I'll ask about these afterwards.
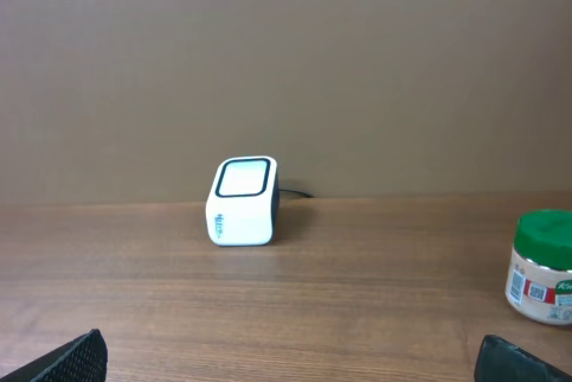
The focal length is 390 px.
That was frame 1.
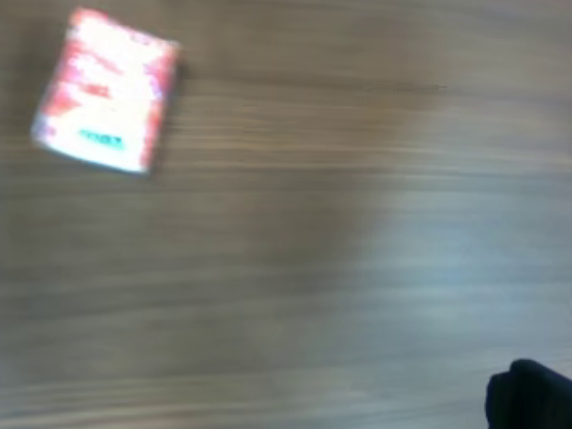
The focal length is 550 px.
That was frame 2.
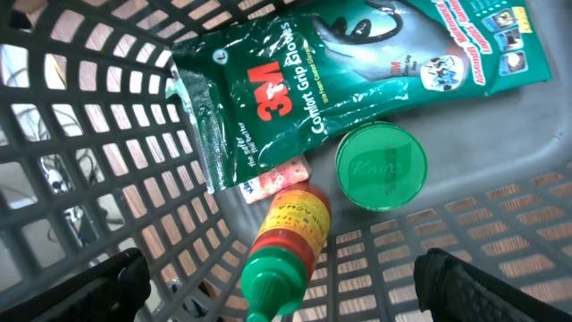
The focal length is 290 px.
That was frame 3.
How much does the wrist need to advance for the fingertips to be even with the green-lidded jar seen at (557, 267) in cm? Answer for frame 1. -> Only counting the approach direction, the green-lidded jar seen at (557, 267) is forward of the fingertip plane by 19.1 cm.
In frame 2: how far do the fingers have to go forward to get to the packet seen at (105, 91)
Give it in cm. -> The along-axis distance from the fingertips to the packet seen at (105, 91) works out to 20.4 cm.
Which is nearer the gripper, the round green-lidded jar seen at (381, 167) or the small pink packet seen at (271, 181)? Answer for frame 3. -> Of the small pink packet seen at (271, 181) and the round green-lidded jar seen at (381, 167), the one with less distance to the fingertips is the round green-lidded jar.
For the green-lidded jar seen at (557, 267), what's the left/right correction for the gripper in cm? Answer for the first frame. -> The horizontal offset in the image from the tool tip to the green-lidded jar seen at (557, 267) is 21.4 cm right.
